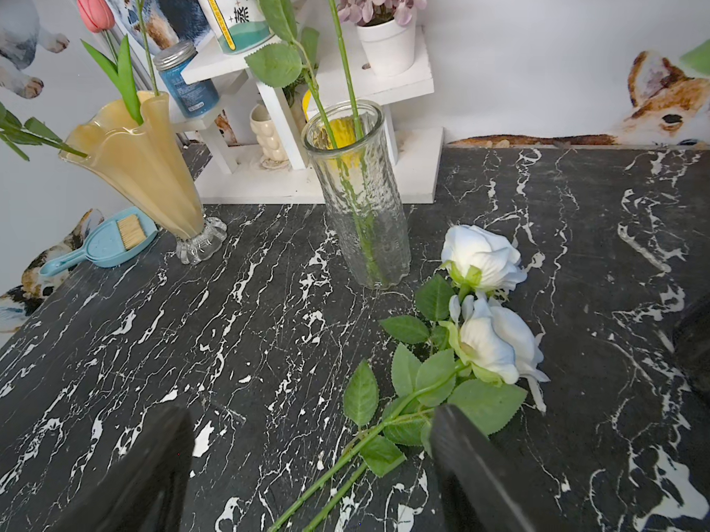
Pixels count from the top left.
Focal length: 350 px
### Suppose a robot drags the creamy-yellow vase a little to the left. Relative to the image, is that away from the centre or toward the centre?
away from the centre

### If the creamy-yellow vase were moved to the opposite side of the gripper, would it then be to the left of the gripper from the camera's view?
no

